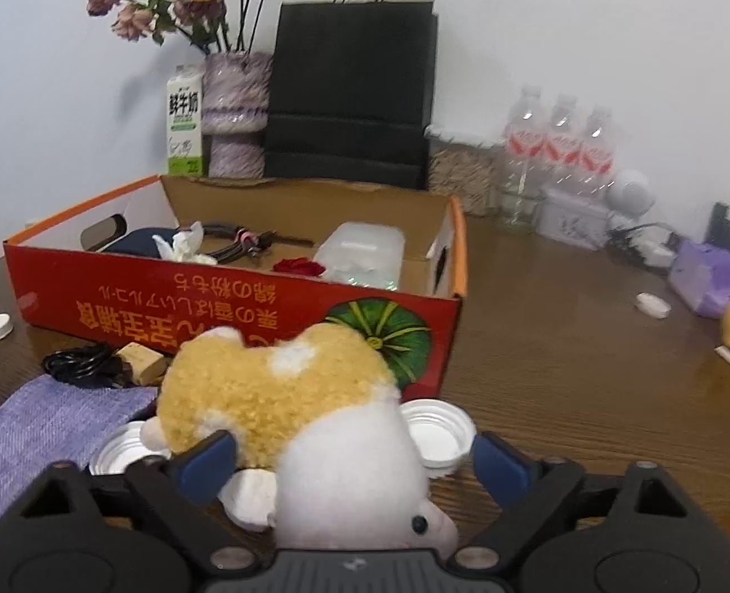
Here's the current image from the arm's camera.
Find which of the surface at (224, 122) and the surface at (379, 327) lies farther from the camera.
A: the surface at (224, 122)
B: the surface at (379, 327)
A: the surface at (224, 122)
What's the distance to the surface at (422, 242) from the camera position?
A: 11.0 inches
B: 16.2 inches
B: 16.2 inches
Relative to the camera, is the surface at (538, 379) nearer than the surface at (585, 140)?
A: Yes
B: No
A: Yes
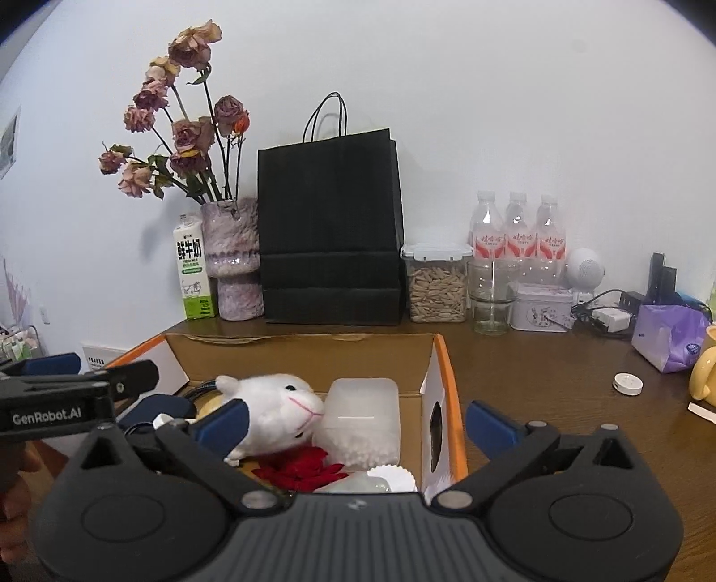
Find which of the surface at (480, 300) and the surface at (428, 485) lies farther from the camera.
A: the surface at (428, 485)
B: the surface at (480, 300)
B: the surface at (480, 300)
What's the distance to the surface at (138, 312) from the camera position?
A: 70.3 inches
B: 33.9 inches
B: 33.9 inches
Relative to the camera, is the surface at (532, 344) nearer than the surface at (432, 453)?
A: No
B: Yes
A: No
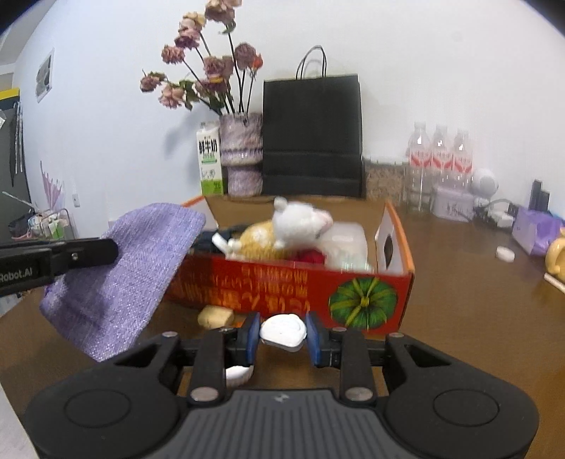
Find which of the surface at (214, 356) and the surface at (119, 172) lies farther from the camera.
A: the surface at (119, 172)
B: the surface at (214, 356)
A: the surface at (119, 172)
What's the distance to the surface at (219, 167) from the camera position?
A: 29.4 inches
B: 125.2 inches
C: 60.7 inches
A: 29.4 inches
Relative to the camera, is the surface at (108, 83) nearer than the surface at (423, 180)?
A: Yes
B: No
B: No
